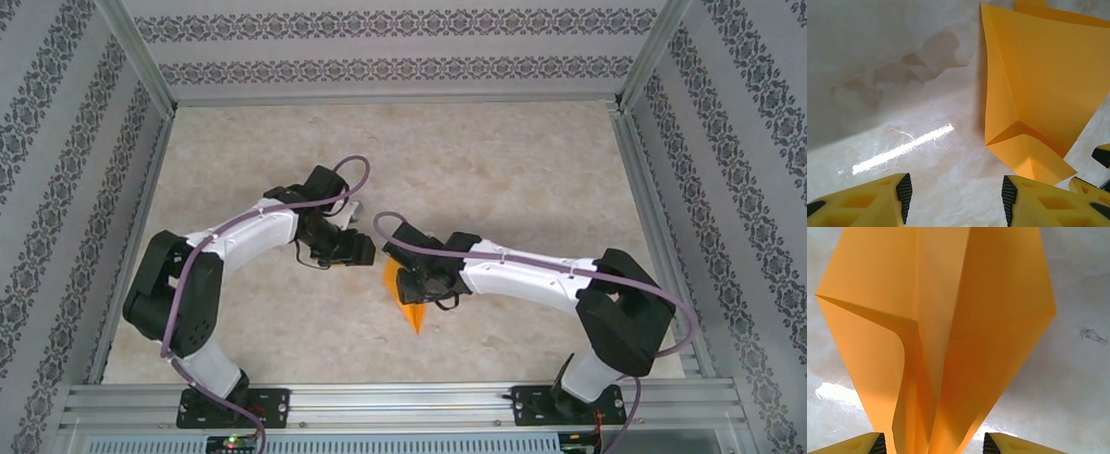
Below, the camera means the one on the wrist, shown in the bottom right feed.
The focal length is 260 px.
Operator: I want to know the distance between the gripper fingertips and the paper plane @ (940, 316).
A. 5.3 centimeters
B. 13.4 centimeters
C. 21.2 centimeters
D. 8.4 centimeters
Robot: A
